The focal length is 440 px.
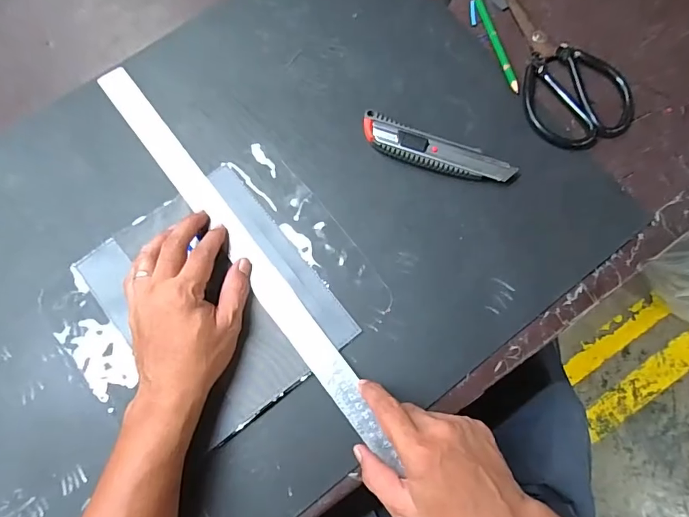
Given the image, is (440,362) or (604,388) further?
(604,388)

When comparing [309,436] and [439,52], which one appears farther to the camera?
[439,52]

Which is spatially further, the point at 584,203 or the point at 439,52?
the point at 439,52

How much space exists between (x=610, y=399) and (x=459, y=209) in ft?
3.13

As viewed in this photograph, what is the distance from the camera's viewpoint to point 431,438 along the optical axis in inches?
12.39

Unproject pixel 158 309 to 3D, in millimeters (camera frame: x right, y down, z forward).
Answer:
(-149, 42, 370)

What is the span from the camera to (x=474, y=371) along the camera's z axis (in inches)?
15.38

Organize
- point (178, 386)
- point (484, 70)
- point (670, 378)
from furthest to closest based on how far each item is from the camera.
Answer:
1. point (670, 378)
2. point (484, 70)
3. point (178, 386)

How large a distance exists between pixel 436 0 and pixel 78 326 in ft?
1.65

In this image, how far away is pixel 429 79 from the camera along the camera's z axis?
0.47 m

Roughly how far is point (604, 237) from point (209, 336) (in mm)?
377

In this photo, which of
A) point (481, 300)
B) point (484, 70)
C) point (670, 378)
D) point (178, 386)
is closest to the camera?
point (178, 386)

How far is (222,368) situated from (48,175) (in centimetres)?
27.4

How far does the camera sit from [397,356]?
1.303ft

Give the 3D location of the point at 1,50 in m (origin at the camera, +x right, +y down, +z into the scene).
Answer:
(-0.365, -0.221, 0.519)

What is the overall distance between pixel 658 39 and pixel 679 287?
79.9 centimetres

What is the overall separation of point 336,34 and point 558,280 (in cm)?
35.0

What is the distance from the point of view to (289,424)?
389 millimetres

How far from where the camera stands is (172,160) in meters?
0.47

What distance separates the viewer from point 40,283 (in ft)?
1.46

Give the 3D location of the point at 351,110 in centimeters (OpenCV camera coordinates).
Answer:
(0.9, -15.2, 47.1)

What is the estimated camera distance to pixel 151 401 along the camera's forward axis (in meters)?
0.36

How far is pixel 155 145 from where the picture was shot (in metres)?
0.47
